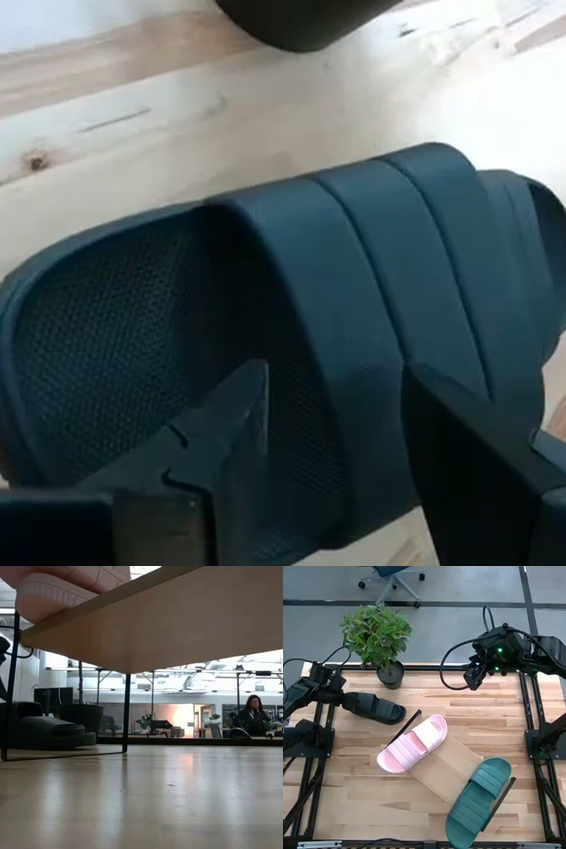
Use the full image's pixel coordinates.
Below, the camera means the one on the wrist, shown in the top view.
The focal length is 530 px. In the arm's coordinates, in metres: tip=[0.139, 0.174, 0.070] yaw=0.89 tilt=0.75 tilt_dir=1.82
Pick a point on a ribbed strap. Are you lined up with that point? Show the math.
Ribbed strap: pixel (333, 325)
Going straight down, the gripper lands at: (334, 388)
Gap right in the image ≈ -0.001 m
Gap up in the image ≈ 0.014 m
Image right, in the arm's axes = (cos(yaw), sin(yaw)) = (cos(0.89), sin(0.89)) = (0.629, 0.777)
Image up, in the arm's axes = (-sin(yaw), cos(yaw)) = (-0.777, 0.629)
Move = gap right · image right + gap up · image up = -0.001 · (0.629, 0.777) + 0.014 · (-0.777, 0.629) = (-0.012, 0.008) m
New position = tip + move = (0.139, 0.174) + (-0.012, 0.008) = (0.127, 0.182) m
Distance to move = √((-0.012)² + 0.008²) = 0.014 m
Lined up (within 0.02 m)? 0.014 < 0.02, so yes
